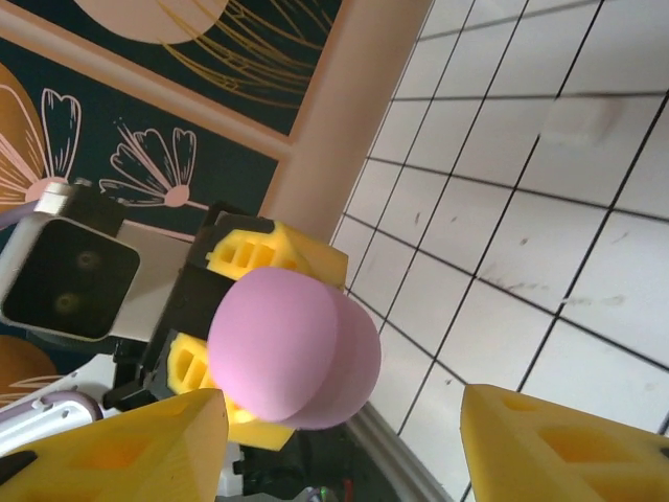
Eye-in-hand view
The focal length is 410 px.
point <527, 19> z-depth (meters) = 0.476
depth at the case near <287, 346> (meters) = 0.111
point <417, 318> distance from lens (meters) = 0.489
